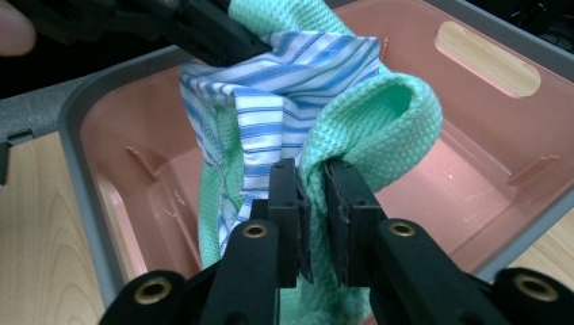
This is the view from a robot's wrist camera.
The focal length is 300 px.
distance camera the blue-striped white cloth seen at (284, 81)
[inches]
4.2 inches
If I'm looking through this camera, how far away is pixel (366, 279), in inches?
3.0 inches
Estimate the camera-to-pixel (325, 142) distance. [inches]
3.8 inches
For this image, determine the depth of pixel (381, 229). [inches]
2.7 inches
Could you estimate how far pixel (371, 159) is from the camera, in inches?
3.7 inches
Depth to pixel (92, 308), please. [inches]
7.2 inches
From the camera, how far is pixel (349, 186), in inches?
3.2 inches
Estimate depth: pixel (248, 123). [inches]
3.9 inches
